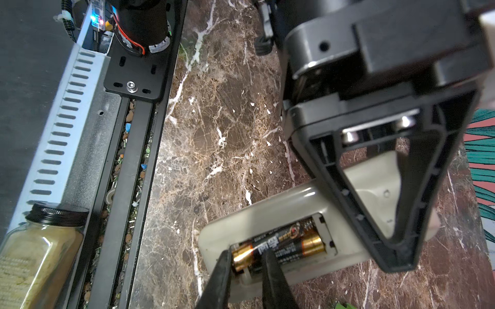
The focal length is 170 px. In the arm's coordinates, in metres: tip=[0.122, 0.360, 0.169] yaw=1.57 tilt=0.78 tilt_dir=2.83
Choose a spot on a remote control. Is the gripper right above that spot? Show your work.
Remote control: at (254, 222)
Where the gripper would land: (242, 258)
Error right in the image ≈ 0.007 m
Error up in the image ≈ 0.018 m
Image right, in the arm's axes = (cos(yaw), sin(yaw)) = (cos(1.57), sin(1.57)) = (0.001, 1.000)
Image up, in the arm's axes = (-sin(yaw), cos(yaw)) = (-1.000, 0.001)
Move = error right × image right + error up × image up = 0.007 × (0.001, 1.000) + 0.018 × (-1.000, 0.001) = (-0.018, 0.007) m
Goal = tip + move = (0.122, 0.360) + (-0.018, 0.007) = (0.104, 0.367) m
Distance to move = √((-0.018)² + 0.007²) = 0.019 m
Lined up (within 0.02 m)? 0.019 < 0.02, so yes
